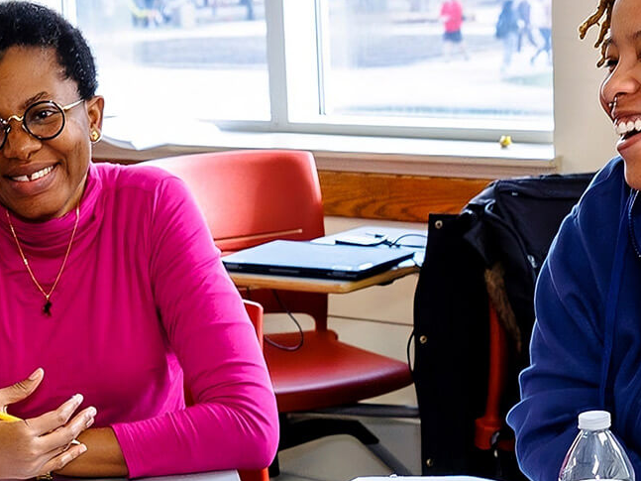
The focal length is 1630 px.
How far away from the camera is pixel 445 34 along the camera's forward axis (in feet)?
13.8

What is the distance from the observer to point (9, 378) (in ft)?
7.49

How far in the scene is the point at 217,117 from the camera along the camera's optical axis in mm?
4690

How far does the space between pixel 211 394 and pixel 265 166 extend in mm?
1683

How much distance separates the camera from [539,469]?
189 cm

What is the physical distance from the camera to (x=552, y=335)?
1.97 m

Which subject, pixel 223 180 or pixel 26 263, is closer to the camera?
pixel 26 263

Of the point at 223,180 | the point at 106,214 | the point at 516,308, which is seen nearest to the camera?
the point at 106,214

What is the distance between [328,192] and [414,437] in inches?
25.6

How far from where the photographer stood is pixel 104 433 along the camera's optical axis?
2.05 metres

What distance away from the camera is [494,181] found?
3.29 meters

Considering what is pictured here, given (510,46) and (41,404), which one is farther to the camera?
(510,46)

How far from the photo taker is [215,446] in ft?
6.74

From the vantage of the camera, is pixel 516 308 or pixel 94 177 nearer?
pixel 94 177

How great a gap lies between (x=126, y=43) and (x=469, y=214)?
216cm

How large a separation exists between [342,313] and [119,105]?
1.21 metres

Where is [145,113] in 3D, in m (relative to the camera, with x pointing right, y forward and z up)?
(-0.52, 4.83, 0.38)

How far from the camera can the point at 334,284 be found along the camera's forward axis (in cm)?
323

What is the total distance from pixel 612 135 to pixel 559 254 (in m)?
1.57

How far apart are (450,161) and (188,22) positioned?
3.85 ft

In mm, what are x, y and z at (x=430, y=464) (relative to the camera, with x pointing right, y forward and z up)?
(211, 3105, -429)

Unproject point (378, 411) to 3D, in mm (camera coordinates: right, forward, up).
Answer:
(133, 3681, -387)

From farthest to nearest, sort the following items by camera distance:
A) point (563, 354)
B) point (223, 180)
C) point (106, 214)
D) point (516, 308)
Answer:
point (223, 180) → point (516, 308) → point (106, 214) → point (563, 354)
